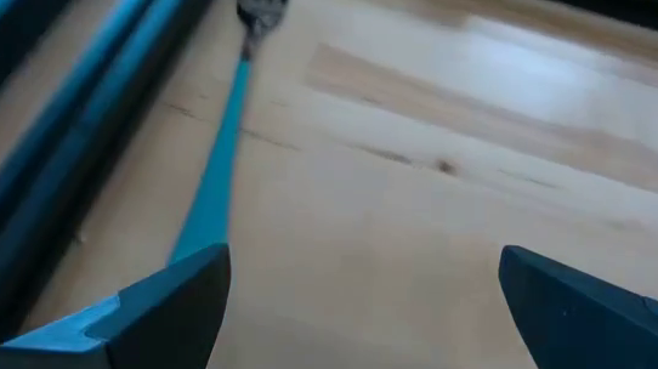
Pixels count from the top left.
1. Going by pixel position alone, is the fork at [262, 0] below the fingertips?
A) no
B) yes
A
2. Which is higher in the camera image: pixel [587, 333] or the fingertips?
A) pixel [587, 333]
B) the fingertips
B
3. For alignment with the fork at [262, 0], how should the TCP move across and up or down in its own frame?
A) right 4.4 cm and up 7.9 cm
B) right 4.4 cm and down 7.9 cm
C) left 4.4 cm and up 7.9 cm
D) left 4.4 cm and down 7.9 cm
C
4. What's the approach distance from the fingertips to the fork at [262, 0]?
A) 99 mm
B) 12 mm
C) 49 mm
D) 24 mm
A
